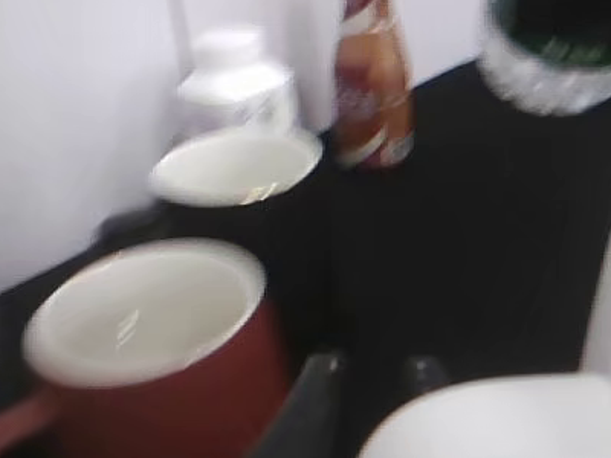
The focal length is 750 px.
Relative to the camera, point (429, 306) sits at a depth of thirty-nine centimetres.
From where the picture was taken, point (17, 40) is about forty-four centimetres away.
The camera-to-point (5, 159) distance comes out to forty-five centimetres.
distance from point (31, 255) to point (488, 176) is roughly thirty centimetres
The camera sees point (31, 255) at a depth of forty-eight centimetres.
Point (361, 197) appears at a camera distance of fifty centimetres.
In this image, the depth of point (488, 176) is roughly fifty-one centimetres.
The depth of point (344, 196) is fifty-one centimetres.
